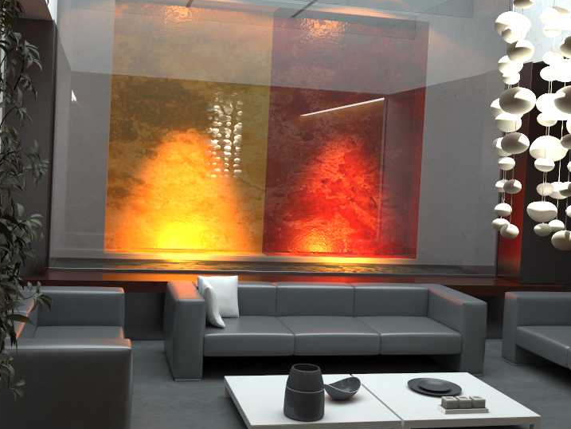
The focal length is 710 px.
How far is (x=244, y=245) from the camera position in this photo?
7.53 meters

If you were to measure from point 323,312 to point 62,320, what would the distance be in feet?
7.76

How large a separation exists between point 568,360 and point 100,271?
4399 mm

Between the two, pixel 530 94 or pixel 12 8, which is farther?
pixel 530 94

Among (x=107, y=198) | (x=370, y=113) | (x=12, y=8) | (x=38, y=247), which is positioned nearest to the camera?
(x=12, y=8)

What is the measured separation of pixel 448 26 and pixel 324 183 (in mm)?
2262

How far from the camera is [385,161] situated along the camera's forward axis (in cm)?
785

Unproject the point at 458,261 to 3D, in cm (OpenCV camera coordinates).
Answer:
(197, 53, 817)

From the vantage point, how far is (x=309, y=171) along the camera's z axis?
301 inches

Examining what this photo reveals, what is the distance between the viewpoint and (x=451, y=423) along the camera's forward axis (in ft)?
15.7

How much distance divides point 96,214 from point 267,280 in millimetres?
1864

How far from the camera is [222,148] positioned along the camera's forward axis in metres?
7.38

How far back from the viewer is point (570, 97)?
9.40ft

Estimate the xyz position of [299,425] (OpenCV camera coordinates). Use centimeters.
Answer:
(8, 132, 451)

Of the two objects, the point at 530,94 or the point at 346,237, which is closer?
the point at 530,94

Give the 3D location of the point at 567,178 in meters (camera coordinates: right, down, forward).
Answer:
(3.09, -0.40, 7.89)

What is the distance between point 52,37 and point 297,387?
4.00 meters

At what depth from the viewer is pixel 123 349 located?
4.12 m

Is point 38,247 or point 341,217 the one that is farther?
point 341,217

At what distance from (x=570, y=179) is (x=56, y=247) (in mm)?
5549

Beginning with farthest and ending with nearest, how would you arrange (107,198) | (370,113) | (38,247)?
(370,113) > (107,198) > (38,247)

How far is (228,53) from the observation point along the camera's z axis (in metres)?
7.32

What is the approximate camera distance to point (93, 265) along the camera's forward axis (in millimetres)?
7146
